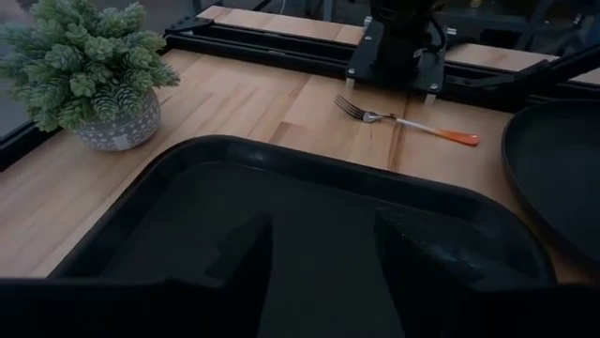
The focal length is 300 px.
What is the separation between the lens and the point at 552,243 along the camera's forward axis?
0.859 feet

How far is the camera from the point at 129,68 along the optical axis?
29.5cm

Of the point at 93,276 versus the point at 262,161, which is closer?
the point at 93,276

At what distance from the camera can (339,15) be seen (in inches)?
105.82

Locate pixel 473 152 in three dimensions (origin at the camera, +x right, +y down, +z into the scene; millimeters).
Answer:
(196, -22, 345)

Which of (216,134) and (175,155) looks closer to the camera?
(175,155)

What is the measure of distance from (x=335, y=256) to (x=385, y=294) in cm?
4.9

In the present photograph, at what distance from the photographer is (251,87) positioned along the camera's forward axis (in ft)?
1.43

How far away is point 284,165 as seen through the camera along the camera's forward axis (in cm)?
31.9

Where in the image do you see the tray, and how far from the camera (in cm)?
[309,234], 27.3 cm

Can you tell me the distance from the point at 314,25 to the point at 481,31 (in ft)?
5.46

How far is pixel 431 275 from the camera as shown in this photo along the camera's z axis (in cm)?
6.9

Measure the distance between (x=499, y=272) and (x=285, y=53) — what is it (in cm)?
46.6

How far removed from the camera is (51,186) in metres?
0.31

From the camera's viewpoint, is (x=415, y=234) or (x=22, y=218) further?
(x=22, y=218)

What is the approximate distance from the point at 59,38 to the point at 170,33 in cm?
27.9

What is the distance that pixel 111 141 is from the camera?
12.61 inches

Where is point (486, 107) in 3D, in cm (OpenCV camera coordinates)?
(24.5, -8.6, 40.1)
